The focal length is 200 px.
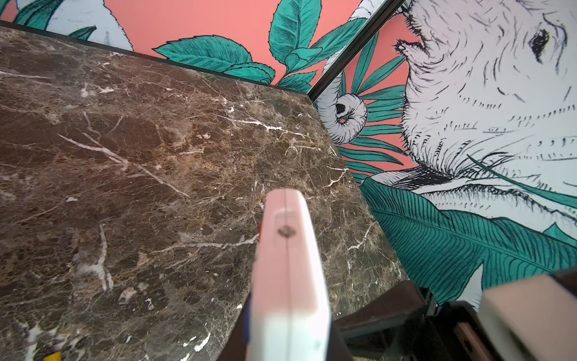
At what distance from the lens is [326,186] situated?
55.6 centimetres

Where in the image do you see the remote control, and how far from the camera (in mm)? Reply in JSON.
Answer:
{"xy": [288, 281], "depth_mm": 59}

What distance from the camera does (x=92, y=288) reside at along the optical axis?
0.702 feet

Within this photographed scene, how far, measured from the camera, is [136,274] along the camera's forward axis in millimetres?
240

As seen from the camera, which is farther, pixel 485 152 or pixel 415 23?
pixel 415 23

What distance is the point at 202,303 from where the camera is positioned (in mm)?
266

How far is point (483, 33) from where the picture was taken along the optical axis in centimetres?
47.9

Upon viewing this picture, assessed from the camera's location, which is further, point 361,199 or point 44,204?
point 361,199

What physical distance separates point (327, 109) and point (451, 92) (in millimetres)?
381

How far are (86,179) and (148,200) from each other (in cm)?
7.1

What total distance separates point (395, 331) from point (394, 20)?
2.463ft

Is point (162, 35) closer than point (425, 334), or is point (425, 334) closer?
point (425, 334)

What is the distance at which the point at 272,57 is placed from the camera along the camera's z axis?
58.9cm

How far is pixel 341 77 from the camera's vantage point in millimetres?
740

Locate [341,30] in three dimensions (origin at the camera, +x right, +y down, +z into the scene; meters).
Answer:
(0.181, -0.412, 0.620)

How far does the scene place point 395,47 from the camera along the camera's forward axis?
61.0cm

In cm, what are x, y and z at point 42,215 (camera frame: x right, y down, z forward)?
(-25.8, 4.2, 21.7)

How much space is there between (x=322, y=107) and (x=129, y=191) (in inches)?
27.69
